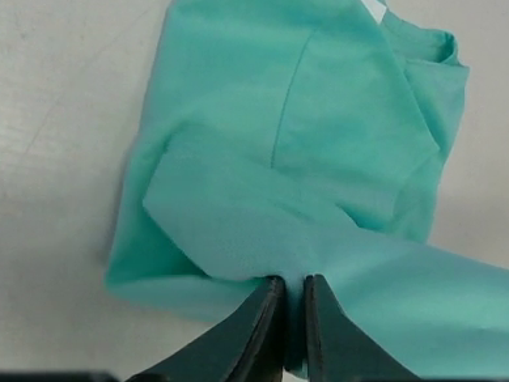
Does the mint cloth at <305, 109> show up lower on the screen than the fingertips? no
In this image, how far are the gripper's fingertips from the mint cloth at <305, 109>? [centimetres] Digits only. 18.8
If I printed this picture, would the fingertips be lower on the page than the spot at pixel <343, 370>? no
